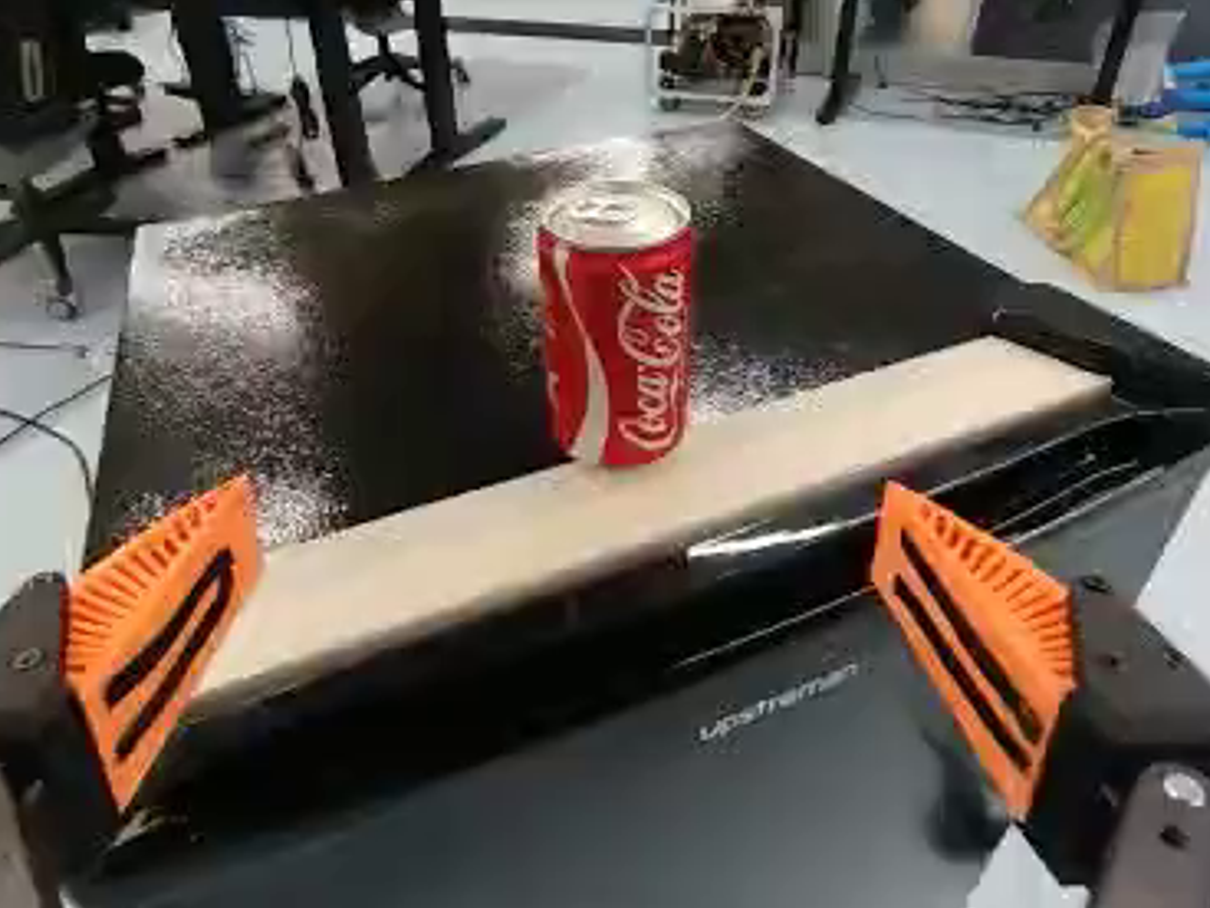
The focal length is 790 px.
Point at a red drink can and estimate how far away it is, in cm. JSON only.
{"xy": [623, 330], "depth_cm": 27.7}
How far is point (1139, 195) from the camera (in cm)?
182.0
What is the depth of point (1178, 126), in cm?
266.8
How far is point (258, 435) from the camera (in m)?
0.367
